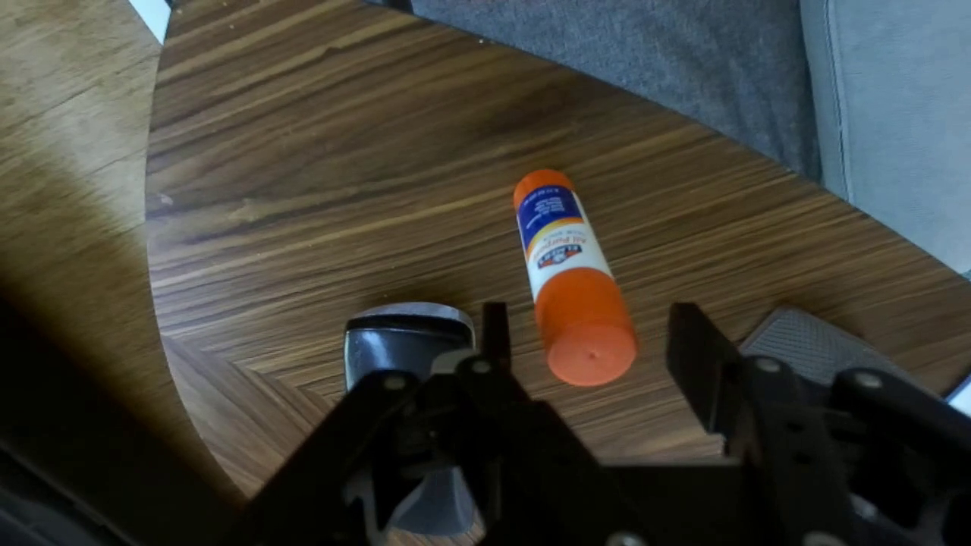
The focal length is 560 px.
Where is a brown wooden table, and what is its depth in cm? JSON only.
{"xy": [326, 151], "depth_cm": 22.4}
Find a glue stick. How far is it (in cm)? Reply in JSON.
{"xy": [562, 250], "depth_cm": 17.6}
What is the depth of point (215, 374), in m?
0.29
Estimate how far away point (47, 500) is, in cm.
109.7
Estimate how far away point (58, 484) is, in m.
1.13
